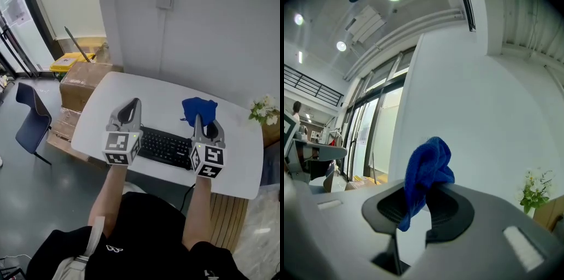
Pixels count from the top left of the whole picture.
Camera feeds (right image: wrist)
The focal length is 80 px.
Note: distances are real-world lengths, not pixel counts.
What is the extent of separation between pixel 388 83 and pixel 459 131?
2000mm

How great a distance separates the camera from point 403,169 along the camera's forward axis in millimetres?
758

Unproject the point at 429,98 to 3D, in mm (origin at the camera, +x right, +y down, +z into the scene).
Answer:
(63, -437, 807)

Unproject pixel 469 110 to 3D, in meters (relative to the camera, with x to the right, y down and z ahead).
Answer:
(0.389, -0.245, 0.633)

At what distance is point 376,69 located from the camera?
2.662 meters

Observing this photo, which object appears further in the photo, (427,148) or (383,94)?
(383,94)

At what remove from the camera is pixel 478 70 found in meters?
0.641

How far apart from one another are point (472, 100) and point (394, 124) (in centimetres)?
121.9

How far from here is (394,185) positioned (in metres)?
0.079

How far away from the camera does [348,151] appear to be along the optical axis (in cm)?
186.8

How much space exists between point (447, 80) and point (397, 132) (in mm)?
784

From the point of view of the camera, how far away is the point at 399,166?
0.783 metres

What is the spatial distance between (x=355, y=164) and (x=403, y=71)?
262.0cm

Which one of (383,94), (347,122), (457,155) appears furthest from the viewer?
(347,122)

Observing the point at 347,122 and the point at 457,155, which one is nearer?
the point at 457,155

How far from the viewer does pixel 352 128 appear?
211.5 cm

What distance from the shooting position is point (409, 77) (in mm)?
998

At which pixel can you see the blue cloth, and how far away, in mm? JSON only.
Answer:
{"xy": [427, 169], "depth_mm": 82}
